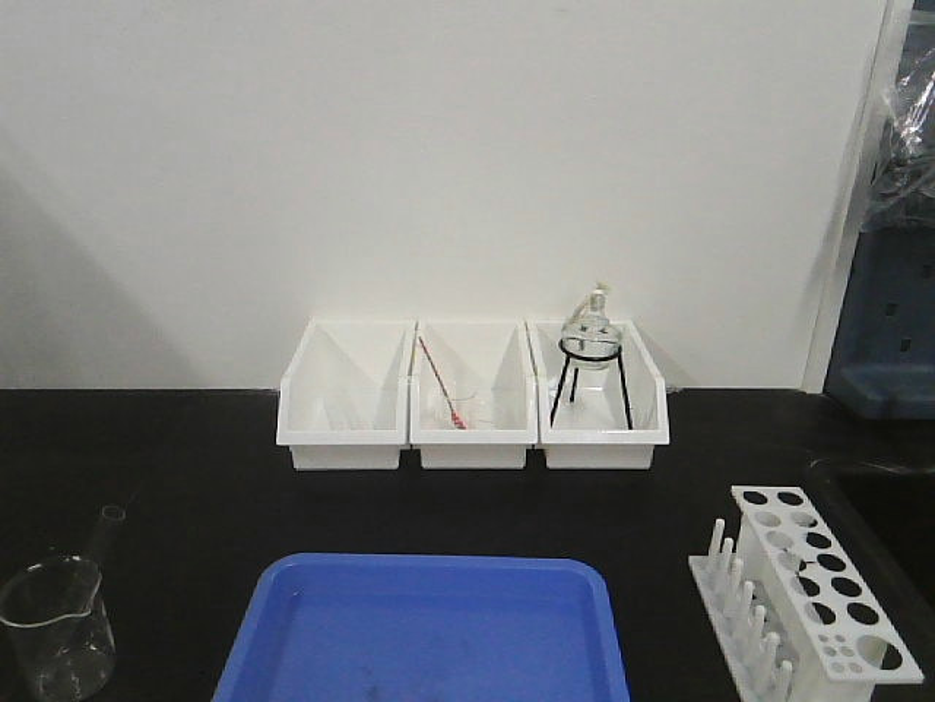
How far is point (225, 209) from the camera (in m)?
0.985
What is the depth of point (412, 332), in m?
1.021
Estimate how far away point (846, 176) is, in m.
0.953
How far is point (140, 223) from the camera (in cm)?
99.2
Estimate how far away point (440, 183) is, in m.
0.967
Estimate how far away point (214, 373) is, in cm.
107.8
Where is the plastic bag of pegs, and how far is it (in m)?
(900, 201), 0.877 m
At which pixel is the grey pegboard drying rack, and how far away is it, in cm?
(893, 266), 97.8 cm
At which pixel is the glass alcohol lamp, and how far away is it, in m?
(589, 335), 0.930 m
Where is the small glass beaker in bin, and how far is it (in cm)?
(462, 407), 99.8 cm
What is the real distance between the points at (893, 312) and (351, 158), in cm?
78.3
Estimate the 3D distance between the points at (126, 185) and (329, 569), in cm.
60.2
